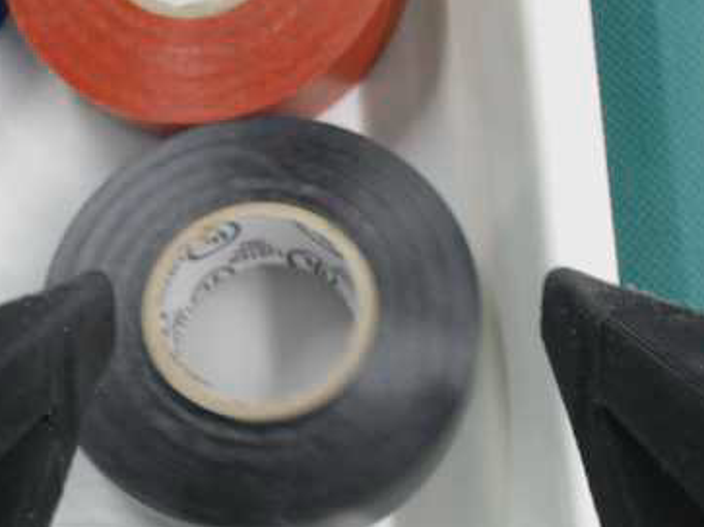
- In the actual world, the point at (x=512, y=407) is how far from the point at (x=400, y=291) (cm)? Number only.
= 2.6
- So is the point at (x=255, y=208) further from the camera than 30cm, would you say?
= No
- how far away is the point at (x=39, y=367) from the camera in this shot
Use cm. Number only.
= 14.1
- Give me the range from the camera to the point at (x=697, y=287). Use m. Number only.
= 0.215
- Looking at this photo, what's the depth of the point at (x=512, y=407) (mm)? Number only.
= 200
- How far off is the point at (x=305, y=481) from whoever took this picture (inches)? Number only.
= 7.4
